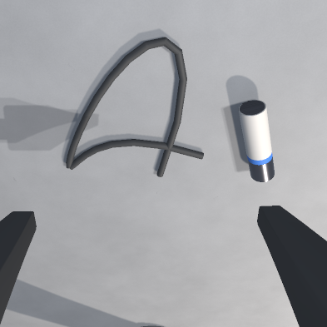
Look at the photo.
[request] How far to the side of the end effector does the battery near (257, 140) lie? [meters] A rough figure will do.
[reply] For the battery near (257, 140): 0.08m to the right.
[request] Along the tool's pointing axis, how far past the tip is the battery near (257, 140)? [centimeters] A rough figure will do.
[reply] Estimated 10cm.
